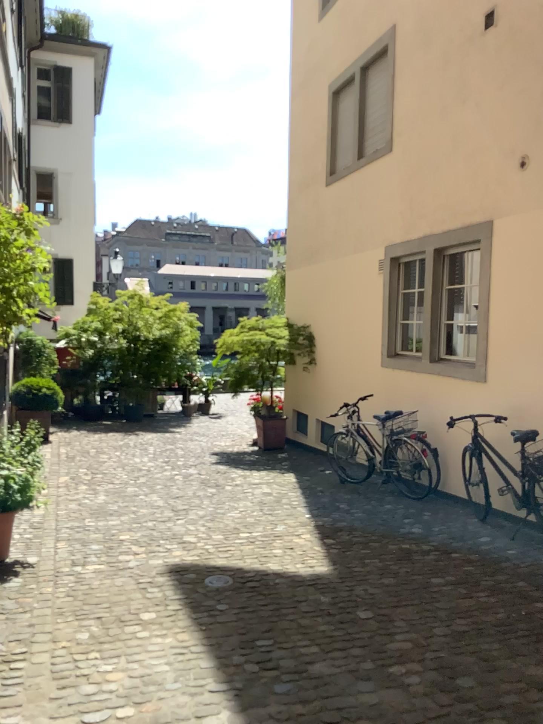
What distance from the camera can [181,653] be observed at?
2.92 m

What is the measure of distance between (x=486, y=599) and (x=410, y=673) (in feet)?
3.68

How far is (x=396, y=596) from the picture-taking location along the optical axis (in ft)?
12.1

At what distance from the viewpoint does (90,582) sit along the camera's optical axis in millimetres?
3881

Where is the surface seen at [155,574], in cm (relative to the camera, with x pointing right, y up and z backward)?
(-78, -143, -402)

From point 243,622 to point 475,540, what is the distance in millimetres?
2512

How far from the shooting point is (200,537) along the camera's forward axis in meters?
4.83

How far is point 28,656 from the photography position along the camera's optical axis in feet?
9.47

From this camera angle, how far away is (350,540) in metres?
4.86

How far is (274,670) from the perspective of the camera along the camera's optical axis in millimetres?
2773

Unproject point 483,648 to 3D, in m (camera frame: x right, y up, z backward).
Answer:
(1.06, -1.45, -3.02)

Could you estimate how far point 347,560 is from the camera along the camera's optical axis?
14.3 ft

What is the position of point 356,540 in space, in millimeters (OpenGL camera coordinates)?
(679, -1462, -4871)

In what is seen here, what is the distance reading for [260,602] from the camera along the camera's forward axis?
140 inches
